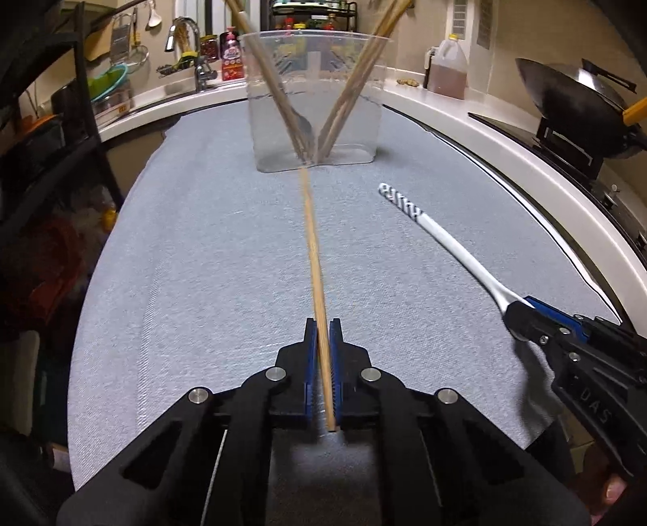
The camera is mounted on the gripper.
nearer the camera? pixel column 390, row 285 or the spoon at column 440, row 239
pixel column 390, row 285
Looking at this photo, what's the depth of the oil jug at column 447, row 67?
55.4 cm
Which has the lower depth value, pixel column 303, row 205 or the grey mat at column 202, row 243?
the grey mat at column 202, row 243
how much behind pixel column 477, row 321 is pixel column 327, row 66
5.6 cm
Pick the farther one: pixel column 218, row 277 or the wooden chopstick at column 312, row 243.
the wooden chopstick at column 312, row 243
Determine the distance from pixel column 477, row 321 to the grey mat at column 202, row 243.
20.5 cm
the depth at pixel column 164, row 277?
15.2 cm
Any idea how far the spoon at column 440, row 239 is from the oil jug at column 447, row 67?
79.5 cm
